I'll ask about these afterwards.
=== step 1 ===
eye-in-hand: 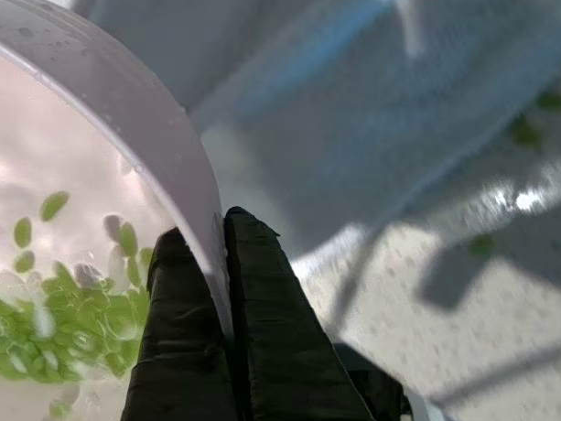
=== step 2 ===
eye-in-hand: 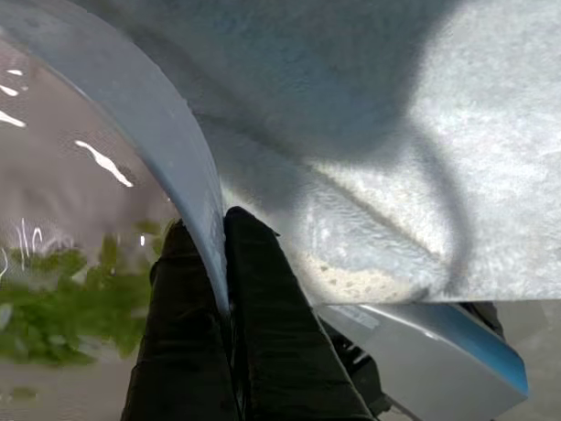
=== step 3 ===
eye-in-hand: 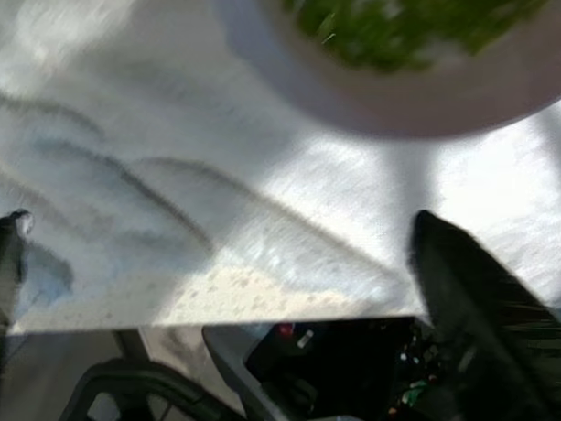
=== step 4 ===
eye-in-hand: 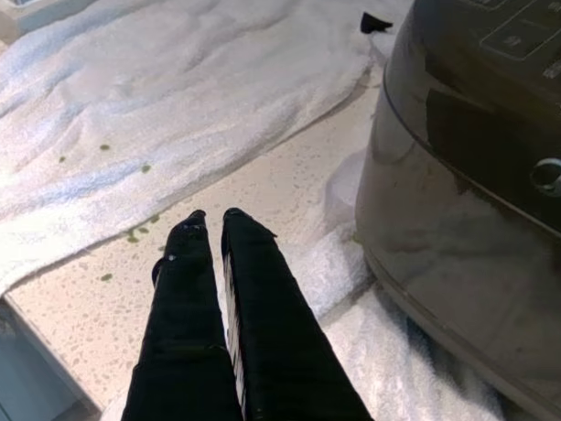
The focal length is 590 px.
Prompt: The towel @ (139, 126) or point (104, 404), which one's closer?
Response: Point (104, 404).

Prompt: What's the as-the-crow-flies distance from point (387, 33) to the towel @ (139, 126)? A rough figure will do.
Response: 24 cm.

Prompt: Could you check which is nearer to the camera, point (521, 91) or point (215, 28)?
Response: Point (521, 91).

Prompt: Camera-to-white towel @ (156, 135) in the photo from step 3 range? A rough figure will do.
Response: 25 cm.

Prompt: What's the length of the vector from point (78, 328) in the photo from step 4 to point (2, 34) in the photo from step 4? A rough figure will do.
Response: 38 cm.

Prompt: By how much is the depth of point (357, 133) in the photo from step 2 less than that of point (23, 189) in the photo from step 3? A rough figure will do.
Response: 5 cm.

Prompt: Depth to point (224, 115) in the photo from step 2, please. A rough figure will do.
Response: 22 cm.

